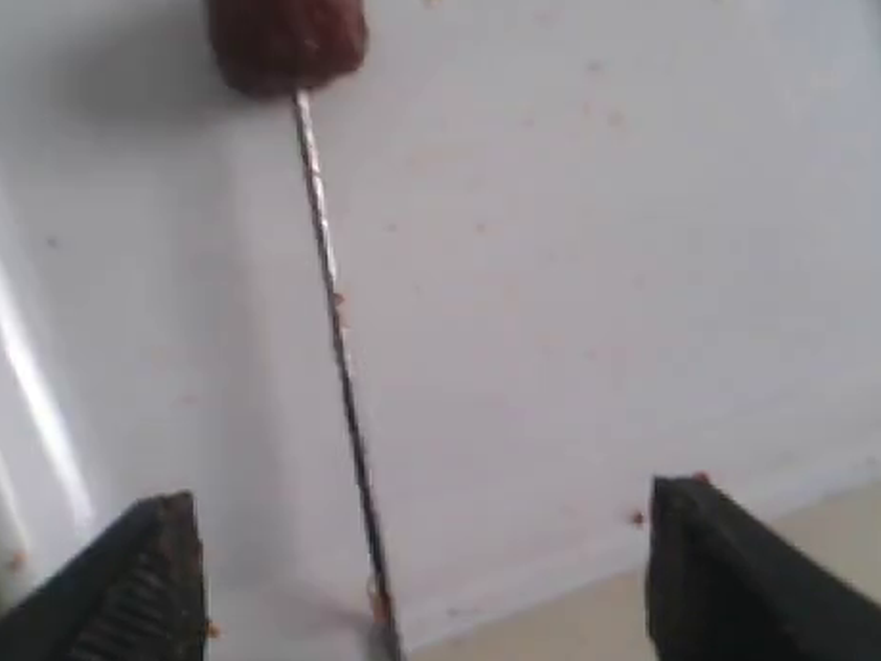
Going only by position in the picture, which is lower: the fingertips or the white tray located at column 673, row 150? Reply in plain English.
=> In the picture, the fingertips appear lower than the white tray located at column 673, row 150.
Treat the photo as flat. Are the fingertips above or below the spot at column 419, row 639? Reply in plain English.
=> The fingertips appear above the spot at column 419, row 639 in the photo.
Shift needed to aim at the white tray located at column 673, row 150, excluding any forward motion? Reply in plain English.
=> About 0.04 metres right and 0.04 metres up.
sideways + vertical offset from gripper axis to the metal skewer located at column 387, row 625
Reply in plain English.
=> 0.01 metres left and 0.03 metres down.
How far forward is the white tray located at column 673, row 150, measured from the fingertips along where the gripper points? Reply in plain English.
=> I'd say 0.06 metres.
